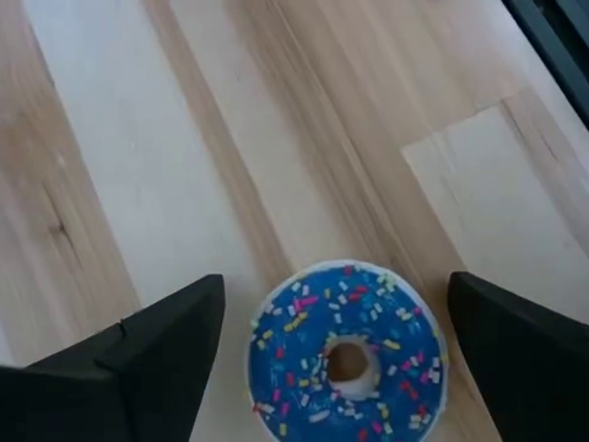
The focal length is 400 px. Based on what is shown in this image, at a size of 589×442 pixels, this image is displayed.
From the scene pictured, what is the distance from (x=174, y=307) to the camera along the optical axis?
2.70 inches

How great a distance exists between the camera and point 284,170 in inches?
3.55

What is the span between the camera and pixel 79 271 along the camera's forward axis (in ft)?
0.294

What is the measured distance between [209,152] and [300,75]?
2.8cm

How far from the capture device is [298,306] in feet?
0.252

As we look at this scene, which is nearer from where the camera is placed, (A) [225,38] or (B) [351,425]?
(B) [351,425]

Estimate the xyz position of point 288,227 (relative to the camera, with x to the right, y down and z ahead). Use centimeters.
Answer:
(-0.1, 0.2, 8.8)

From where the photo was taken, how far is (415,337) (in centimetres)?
7.5

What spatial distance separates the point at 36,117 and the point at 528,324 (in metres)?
0.111

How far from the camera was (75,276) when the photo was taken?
0.090 meters

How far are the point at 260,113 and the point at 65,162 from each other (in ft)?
0.153

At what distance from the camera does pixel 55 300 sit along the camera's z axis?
0.293ft

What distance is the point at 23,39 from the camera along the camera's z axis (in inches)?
3.83

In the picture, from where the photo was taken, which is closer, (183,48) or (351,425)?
(351,425)

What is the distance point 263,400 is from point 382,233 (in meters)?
0.042

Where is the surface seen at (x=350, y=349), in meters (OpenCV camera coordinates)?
(0.012, 0.027, 0.083)
